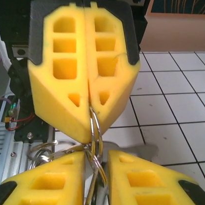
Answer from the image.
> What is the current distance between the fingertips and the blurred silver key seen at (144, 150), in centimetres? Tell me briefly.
approx 36.0 cm
